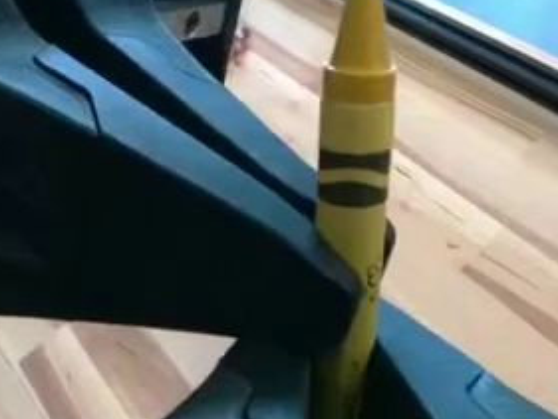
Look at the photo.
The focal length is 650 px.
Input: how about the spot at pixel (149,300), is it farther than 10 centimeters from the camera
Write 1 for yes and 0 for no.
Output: 0
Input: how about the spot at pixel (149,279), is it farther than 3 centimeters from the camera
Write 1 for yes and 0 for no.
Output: 1
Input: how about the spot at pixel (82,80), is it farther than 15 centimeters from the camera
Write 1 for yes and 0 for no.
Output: 0
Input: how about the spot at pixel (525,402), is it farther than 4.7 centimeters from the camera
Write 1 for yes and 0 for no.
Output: 1
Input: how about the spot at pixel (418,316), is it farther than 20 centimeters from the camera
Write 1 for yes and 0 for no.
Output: 1
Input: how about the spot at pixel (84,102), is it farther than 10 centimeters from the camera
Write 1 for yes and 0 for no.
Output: 0
